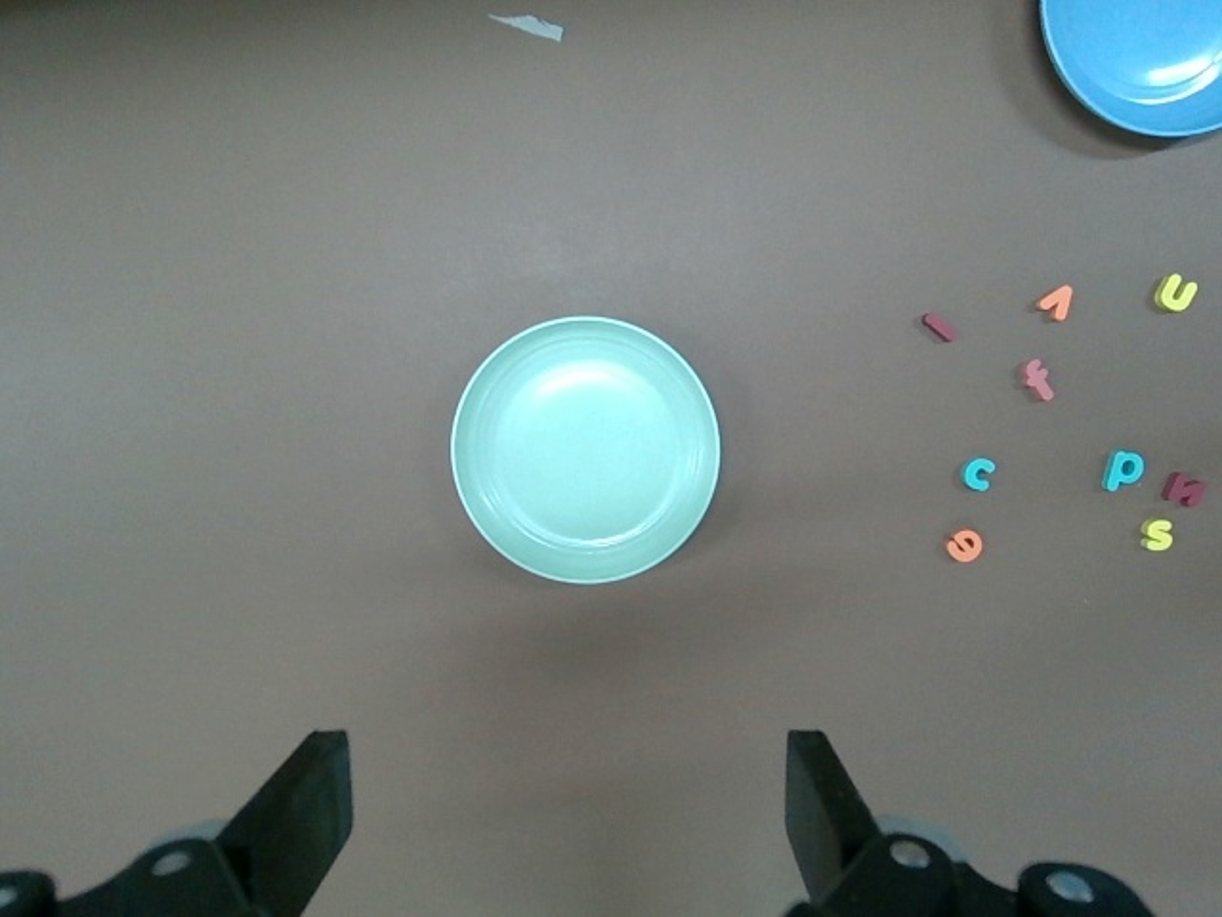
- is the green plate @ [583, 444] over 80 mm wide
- yes
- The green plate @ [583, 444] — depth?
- Somewhere near 55.9 cm.
